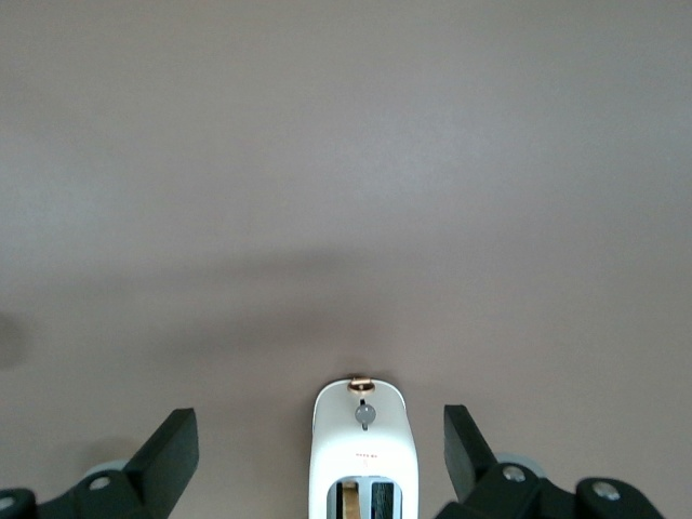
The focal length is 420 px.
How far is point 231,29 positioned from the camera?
1.871ft

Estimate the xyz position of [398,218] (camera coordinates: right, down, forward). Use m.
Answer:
(0.072, -0.061, 0.606)

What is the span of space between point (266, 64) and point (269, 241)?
24.7cm

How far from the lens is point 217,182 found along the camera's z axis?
0.600 m

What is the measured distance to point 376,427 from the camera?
507mm

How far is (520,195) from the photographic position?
59.9cm

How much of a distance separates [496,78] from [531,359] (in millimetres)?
414

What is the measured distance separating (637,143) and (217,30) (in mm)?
608

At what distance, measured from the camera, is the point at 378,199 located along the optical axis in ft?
1.975

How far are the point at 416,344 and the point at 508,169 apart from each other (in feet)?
0.946

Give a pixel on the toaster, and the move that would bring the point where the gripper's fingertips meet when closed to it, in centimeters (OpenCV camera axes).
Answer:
[362,454], offset (2.7, 16.6, 32.2)

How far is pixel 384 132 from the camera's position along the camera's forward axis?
0.588 m

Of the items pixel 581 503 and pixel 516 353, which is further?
pixel 516 353

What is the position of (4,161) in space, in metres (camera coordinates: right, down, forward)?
(-0.495, -0.143, 0.597)

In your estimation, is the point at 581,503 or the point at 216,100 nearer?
the point at 581,503

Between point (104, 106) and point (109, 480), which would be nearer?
point (109, 480)

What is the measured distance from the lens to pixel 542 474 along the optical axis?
0.643 meters

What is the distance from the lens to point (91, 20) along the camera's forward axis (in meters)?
0.569
